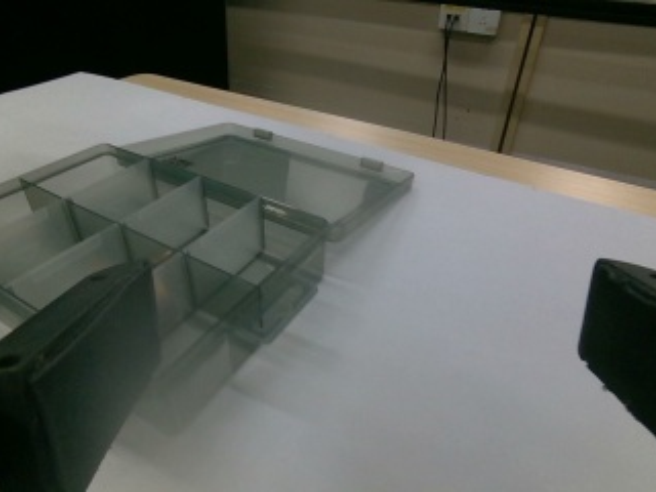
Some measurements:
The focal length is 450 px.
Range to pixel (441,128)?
60.7 in

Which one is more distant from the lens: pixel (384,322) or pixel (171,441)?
Pixel (384,322)

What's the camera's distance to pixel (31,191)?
11.0 in

